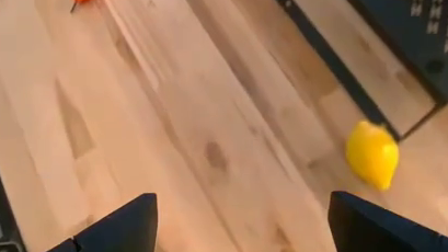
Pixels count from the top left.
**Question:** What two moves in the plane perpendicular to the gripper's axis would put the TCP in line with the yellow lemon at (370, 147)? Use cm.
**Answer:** right: 12.4 cm, down: 5.6 cm

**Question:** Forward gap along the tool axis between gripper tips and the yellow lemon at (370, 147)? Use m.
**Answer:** 0.192 m

